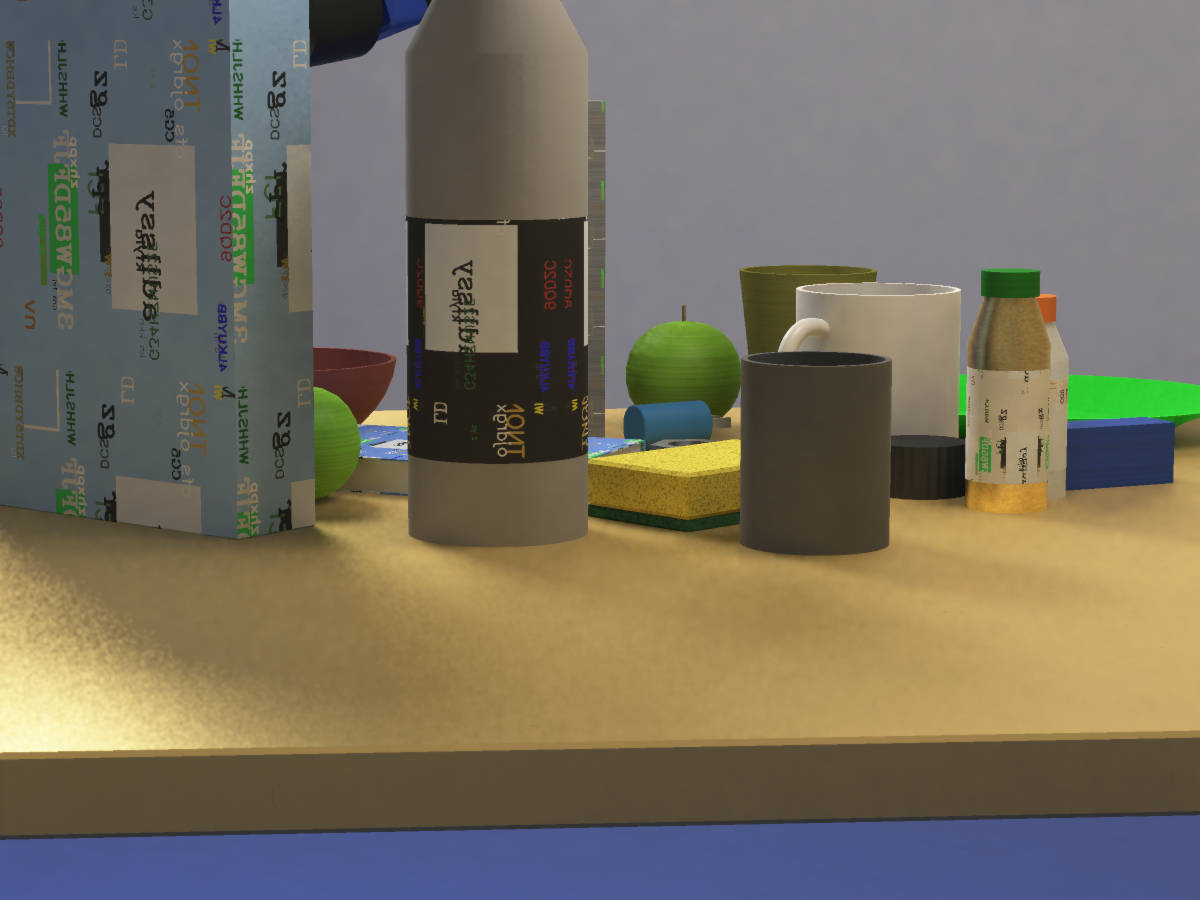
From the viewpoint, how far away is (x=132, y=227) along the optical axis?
138.6 cm

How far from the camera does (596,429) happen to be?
1730 mm

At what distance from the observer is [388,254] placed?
437.6 centimetres

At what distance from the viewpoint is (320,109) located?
4.385 metres

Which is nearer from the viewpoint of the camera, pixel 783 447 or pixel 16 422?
pixel 783 447

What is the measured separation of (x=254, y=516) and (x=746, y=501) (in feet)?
0.782

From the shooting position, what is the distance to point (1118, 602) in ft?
3.969

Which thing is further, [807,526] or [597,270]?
[597,270]

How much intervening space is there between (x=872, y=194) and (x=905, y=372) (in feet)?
8.492

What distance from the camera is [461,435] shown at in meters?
1.341

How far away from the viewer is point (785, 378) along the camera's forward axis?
1.317 metres

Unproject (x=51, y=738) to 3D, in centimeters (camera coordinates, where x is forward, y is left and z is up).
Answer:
(96.4, 18.7, -9.8)

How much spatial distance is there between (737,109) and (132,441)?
2.827 metres

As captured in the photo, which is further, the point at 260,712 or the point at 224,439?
the point at 224,439

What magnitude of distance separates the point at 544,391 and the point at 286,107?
187mm

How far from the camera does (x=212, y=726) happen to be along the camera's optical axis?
982mm

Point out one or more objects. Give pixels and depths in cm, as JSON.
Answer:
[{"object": "cap", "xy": [927, 467], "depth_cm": 149.1}, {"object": "mug", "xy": [815, 452], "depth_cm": 131.7}]

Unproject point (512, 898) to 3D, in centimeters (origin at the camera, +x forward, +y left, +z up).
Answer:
(293.5, 9.1, -46.4)
